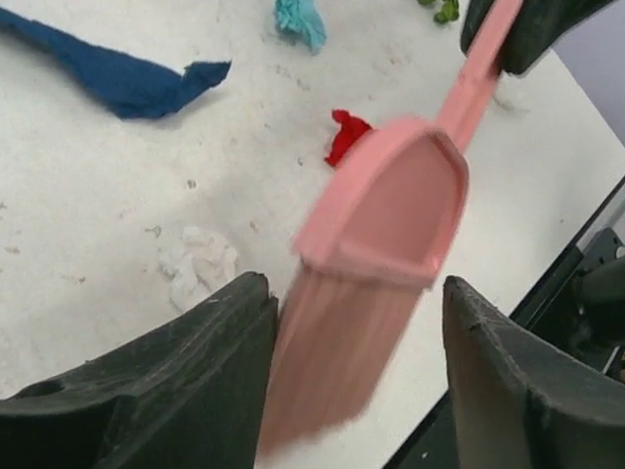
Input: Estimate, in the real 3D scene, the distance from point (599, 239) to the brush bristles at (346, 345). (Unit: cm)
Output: 40.6 centimetres
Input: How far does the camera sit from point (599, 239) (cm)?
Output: 49.7 centimetres
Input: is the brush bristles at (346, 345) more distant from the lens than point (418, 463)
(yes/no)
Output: no
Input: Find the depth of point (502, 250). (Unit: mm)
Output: 438 millimetres
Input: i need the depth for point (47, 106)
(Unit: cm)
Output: 31.1 centimetres
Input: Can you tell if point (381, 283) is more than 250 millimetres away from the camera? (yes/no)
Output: no
